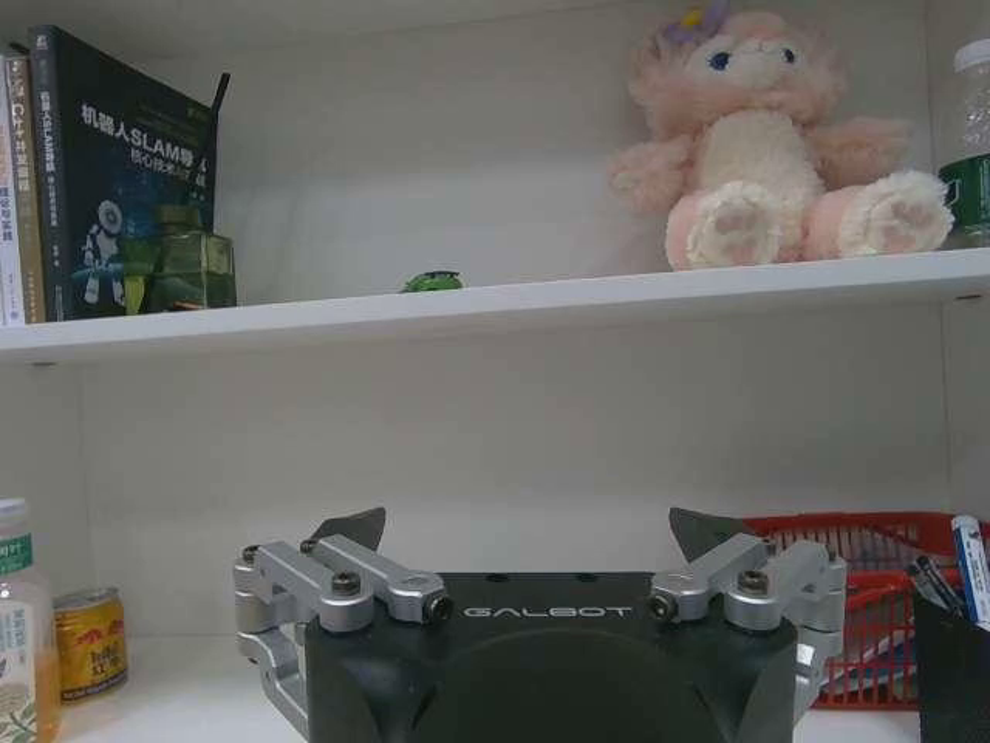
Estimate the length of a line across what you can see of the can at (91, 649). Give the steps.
Actual size ≈ 9.5 cm
Endpoints: (87, 591), (95, 694)
Size in pixels = √((95 - 87)² + (694 - 591)²) = 103 px
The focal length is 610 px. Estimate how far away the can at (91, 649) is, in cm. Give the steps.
Depth = focal length · actual size / size in pixels = 610 · 9.5 / 103 = 56.3 cm
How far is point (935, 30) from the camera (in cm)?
59.4
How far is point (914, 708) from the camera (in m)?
0.469
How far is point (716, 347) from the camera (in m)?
0.635
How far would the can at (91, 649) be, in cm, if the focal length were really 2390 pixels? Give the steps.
Depth = focal length · actual size / size in pixels = 2390 · 9.5 / 103 = 220.4 cm
